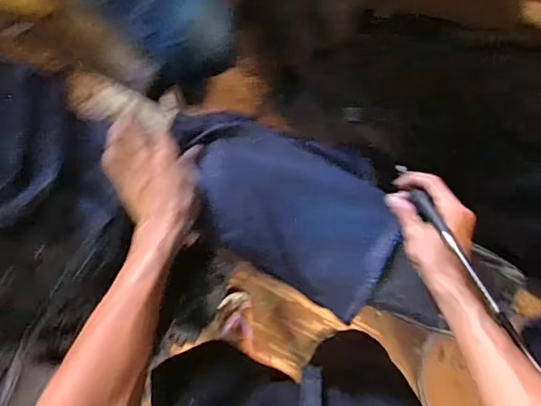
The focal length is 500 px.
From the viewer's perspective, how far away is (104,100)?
669 millimetres

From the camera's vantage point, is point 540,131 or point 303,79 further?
point 540,131

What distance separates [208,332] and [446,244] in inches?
42.67

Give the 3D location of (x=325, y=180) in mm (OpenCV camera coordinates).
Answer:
(71, -29, 642)

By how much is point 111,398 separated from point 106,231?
26.9cm

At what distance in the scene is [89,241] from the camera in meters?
0.62

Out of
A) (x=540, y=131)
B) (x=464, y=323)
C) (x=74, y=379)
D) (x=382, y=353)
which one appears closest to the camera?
(x=74, y=379)

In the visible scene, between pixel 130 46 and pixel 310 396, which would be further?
pixel 130 46

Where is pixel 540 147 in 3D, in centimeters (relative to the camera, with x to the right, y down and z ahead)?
(76.9, -15.7, 142.0)

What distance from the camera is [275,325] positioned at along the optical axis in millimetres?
1541

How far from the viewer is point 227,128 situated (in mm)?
665

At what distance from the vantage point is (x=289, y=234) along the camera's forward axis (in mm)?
625

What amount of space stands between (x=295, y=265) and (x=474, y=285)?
0.680ft

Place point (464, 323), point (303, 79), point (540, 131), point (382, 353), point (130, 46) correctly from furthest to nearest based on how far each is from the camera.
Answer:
point (540, 131) > point (303, 79) > point (382, 353) > point (130, 46) > point (464, 323)

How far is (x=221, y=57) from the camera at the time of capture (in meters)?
0.79

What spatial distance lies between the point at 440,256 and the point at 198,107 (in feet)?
1.95

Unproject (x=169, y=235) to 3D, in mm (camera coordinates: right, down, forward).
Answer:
(-108, 35, 531)

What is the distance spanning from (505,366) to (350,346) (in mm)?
603

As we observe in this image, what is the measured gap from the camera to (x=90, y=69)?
685 millimetres

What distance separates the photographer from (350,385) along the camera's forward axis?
40.36 inches

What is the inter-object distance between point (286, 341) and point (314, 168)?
1.00 m

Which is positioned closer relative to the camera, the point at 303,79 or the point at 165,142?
the point at 165,142

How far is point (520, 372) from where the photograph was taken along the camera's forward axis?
1.494 ft
